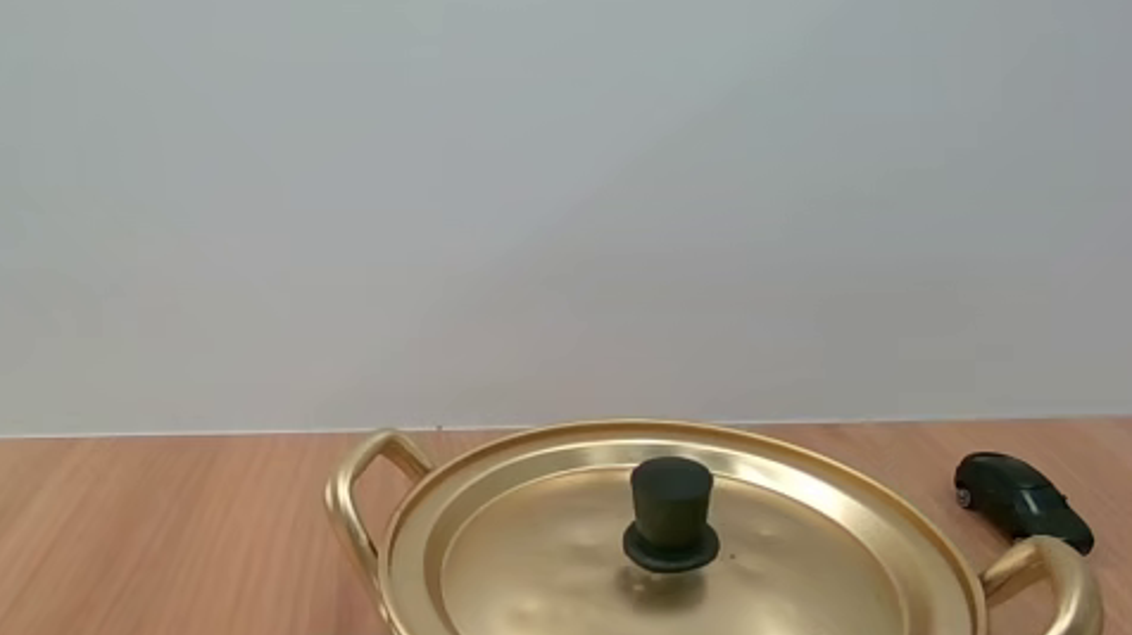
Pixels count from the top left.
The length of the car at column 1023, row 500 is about 64 mm.
